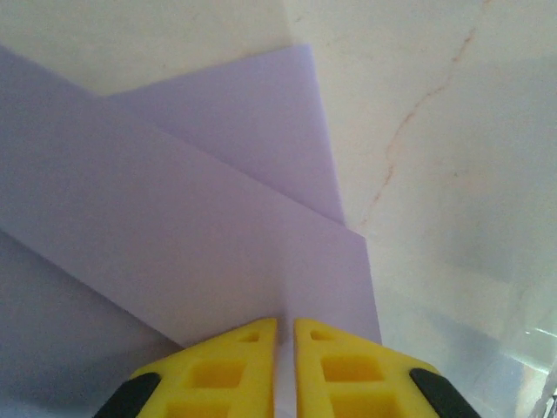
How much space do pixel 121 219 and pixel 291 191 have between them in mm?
43

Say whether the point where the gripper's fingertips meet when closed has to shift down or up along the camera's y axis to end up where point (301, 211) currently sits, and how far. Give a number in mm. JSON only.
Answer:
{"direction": "up", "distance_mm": 34}

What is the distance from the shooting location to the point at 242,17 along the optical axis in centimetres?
7.6

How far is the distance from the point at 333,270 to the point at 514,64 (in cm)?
13.2

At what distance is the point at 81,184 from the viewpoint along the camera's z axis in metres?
0.06

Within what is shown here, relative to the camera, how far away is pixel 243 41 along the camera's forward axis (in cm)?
7.7

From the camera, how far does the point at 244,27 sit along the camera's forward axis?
0.251ft

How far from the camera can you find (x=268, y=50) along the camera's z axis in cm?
8.1

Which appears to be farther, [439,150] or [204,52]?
[439,150]

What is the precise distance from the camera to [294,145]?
91mm

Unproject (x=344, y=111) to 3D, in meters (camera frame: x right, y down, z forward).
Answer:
(0.019, -0.028, 0.099)

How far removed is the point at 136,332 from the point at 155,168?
0.120 ft

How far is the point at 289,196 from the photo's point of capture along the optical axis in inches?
3.67

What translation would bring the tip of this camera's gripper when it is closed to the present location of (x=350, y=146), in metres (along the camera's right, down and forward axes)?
(0.020, -0.053, 0.009)

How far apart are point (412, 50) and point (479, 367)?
0.608 ft

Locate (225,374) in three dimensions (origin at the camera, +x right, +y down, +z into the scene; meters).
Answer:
(-0.011, 0.035, 0.071)

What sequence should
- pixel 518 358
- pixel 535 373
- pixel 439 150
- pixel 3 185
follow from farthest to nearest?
pixel 535 373 > pixel 518 358 > pixel 439 150 > pixel 3 185

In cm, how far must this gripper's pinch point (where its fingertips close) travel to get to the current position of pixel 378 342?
5.5

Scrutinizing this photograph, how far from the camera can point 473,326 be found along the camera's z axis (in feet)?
0.60

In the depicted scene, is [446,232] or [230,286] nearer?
[230,286]

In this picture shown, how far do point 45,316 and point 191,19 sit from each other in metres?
0.07

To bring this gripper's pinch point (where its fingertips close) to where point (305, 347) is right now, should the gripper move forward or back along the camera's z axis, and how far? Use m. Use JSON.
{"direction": "back", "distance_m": 0.021}

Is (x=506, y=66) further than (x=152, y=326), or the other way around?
(x=506, y=66)

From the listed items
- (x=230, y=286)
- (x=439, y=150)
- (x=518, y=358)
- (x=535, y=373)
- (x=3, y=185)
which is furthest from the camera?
(x=535, y=373)

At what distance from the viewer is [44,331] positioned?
6.5 centimetres

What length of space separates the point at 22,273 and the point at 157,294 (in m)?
0.03

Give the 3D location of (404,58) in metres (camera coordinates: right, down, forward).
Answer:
(0.040, -0.048, 0.110)
